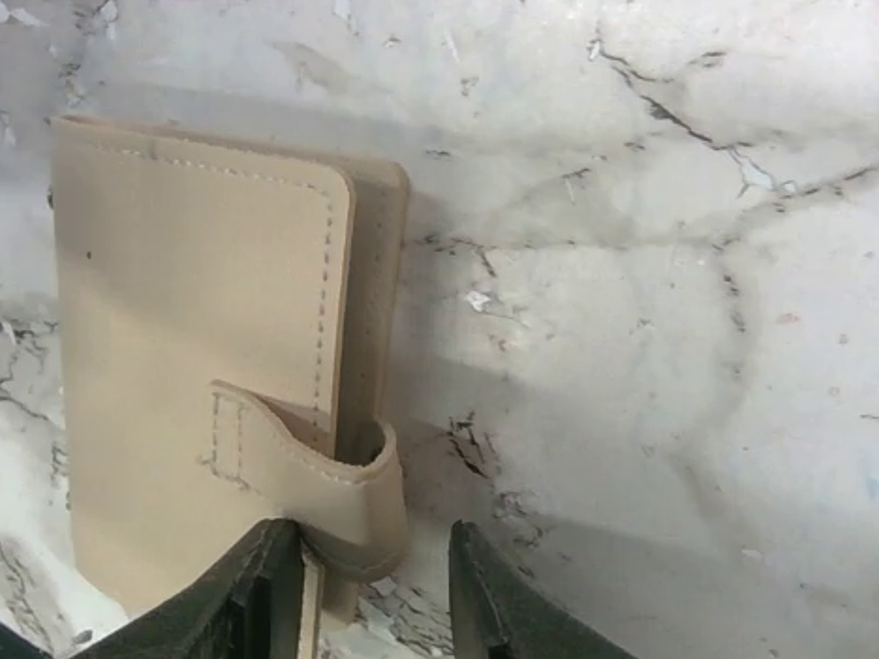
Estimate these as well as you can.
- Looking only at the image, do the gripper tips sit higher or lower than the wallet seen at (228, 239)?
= lower
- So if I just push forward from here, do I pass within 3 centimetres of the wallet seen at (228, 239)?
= no
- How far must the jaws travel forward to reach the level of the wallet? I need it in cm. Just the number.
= 3.5
